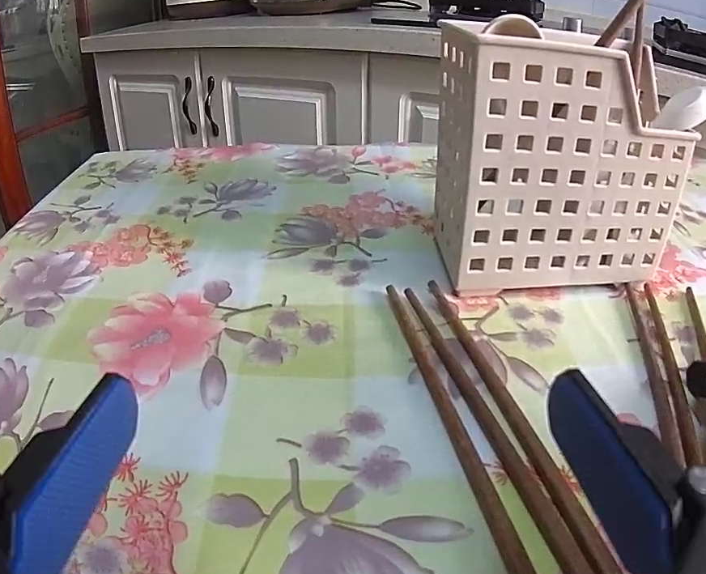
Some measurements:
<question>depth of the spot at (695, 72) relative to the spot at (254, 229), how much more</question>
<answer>22.5 cm.</answer>
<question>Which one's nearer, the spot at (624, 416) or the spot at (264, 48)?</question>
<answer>The spot at (624, 416).</answer>
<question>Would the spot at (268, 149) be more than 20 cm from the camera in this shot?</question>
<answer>Yes.</answer>
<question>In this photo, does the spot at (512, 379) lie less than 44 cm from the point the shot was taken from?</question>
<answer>Yes.</answer>
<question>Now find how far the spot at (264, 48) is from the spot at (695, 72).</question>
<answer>75.4 cm.</answer>
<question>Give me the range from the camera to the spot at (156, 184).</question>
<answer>42.8 cm.</answer>
